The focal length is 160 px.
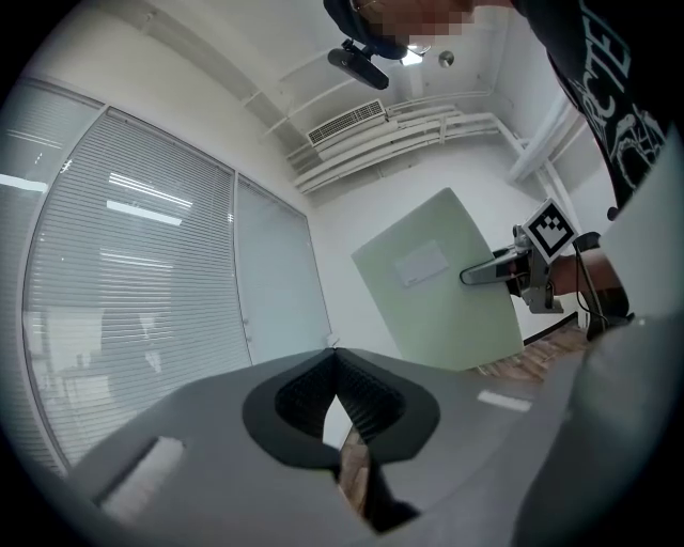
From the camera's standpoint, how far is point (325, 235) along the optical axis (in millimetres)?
2329

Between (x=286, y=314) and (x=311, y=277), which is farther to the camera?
(x=311, y=277)

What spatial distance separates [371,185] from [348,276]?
1.388 metres

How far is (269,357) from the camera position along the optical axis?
39.25 inches

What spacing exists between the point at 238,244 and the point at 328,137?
5.094ft

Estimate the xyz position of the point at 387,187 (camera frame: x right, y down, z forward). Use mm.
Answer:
(664, -1232, 2112)

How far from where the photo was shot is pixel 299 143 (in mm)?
2082

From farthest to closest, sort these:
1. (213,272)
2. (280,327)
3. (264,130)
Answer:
(264,130), (280,327), (213,272)

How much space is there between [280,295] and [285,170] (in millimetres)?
1720

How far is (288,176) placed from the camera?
75.95 inches

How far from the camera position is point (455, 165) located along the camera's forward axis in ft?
5.934

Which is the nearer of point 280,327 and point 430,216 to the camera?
point 430,216

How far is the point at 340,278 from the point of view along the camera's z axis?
2.177 meters

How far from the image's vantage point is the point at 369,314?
2012 millimetres

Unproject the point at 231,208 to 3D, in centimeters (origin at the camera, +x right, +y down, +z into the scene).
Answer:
(-81.5, -47.7, 101.6)

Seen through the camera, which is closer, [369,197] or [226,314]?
[226,314]

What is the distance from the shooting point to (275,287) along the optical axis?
4.174 ft

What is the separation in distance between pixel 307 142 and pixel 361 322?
9.084 feet

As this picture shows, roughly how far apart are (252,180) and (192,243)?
0.891m

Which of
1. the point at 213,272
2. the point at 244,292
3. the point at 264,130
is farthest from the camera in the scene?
the point at 264,130

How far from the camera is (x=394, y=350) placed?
1.870m

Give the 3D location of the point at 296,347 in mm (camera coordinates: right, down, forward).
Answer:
(-381, 641, 1278)

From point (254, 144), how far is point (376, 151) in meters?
1.490
